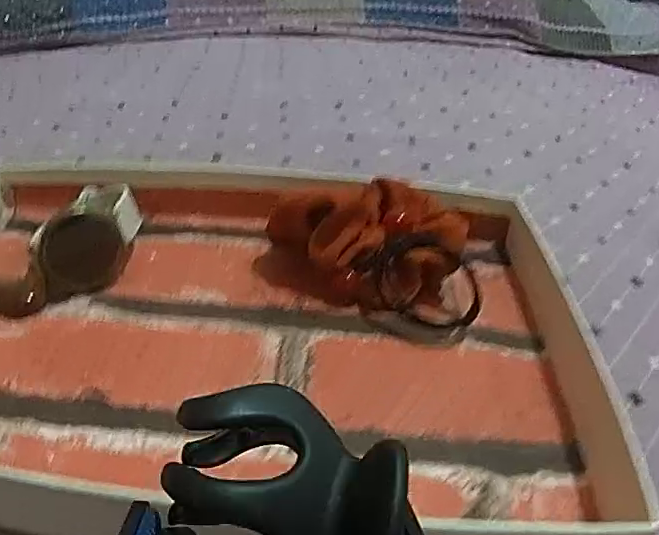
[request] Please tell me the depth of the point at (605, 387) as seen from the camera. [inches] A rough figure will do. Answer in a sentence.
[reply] Measured from the camera, the point at (605, 387) is 8 in away.
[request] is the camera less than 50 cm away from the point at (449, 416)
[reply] yes
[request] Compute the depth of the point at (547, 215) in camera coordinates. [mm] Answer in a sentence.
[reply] Measured from the camera, the point at (547, 215) is 425 mm away.
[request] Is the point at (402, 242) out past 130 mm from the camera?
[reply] yes
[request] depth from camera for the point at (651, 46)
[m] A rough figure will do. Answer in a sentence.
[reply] The point at (651, 46) lies at roughly 1.08 m from the camera.
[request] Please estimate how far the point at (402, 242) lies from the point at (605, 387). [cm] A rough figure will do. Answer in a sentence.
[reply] The 3D distance between the point at (402, 242) and the point at (605, 387) comes to 12 cm.
